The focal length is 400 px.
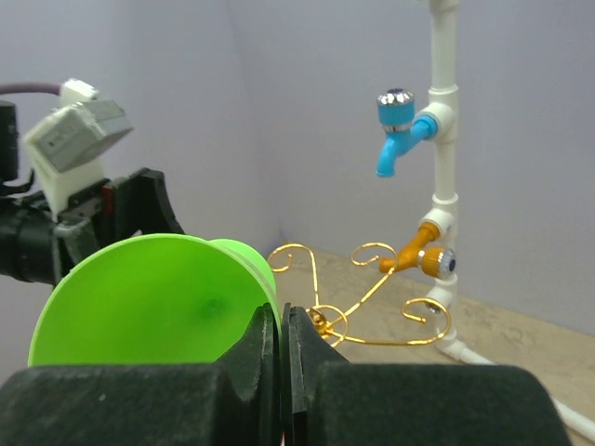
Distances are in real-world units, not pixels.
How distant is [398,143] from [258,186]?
601mm

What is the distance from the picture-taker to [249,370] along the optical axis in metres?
0.089

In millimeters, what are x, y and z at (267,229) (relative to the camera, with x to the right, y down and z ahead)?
(-79, 16, 1049)

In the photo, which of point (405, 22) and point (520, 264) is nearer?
point (405, 22)

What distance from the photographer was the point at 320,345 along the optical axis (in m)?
0.107

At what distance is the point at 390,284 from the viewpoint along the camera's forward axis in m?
0.890

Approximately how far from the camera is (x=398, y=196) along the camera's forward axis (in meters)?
0.803

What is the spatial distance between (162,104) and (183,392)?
2.569 feet

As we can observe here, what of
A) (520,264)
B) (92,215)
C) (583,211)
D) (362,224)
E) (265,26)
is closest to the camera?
(92,215)

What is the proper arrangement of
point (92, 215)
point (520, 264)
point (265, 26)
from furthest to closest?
point (265, 26) > point (520, 264) > point (92, 215)

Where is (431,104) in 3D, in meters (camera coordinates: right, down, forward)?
(0.157, -0.139, 0.477)

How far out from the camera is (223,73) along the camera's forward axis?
842 millimetres

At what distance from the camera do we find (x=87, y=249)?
0.776 ft

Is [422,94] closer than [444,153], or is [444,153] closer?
[444,153]

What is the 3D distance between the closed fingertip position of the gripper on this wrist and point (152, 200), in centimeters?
20.8

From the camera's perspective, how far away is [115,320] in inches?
5.49

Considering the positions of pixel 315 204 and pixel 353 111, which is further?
pixel 315 204

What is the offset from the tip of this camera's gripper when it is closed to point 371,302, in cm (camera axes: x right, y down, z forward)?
(16.2, 13.1, 71.2)

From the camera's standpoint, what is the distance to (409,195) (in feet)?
2.582

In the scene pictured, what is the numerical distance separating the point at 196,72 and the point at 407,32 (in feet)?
1.319

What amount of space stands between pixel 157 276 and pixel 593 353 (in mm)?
786

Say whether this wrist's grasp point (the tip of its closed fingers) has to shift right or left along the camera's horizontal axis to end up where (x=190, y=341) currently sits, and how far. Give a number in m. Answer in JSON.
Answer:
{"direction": "left", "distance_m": 0.036}

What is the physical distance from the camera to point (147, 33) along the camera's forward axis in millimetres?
700

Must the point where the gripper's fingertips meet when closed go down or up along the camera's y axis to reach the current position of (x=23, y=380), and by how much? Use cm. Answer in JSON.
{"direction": "up", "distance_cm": 2.4}

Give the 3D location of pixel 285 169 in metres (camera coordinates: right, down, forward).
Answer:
(-0.028, -0.127, 0.961)

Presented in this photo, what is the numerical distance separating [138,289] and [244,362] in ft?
0.214

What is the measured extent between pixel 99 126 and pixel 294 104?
0.655m
